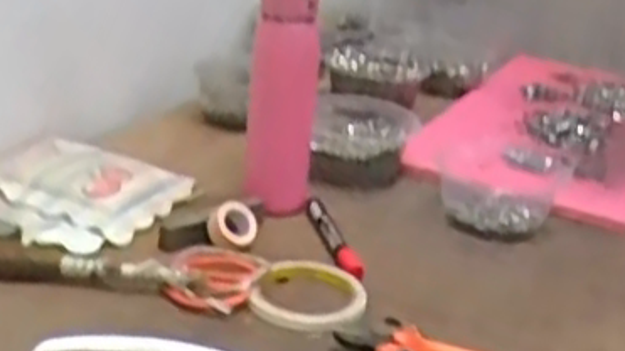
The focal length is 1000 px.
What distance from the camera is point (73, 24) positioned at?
1031mm

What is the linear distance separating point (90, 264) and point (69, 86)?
0.989 feet

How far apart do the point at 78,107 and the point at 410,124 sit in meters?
0.35

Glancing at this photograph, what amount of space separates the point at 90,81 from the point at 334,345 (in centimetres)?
46.1

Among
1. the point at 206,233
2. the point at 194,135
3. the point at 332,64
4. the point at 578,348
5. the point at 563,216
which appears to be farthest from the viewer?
the point at 332,64

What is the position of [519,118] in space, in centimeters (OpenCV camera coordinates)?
(25.4, -6.9, 122.5)

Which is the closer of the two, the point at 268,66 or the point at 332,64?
the point at 268,66

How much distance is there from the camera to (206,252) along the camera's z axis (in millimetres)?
836

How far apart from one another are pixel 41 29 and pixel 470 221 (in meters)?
0.47

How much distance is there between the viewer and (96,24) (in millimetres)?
1052

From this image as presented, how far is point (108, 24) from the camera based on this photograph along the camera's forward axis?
3.493ft

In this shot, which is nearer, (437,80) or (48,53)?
(48,53)

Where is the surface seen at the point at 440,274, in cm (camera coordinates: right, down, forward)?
(10.8, 8.3, 84.9)

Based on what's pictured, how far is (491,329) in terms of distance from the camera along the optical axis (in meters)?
0.78

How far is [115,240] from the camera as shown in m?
0.87

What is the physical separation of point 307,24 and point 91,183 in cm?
24.4

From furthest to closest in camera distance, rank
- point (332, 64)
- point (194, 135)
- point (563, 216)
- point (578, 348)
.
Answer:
1. point (332, 64)
2. point (194, 135)
3. point (563, 216)
4. point (578, 348)

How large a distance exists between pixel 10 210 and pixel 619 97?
2.835ft

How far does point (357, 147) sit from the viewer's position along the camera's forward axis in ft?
3.38

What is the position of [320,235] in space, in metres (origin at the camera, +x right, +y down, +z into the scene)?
(0.008, 0.054, 0.912)

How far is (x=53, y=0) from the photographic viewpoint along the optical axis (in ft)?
3.32

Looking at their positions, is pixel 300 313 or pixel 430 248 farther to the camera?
pixel 430 248

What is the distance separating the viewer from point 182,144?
1116 millimetres
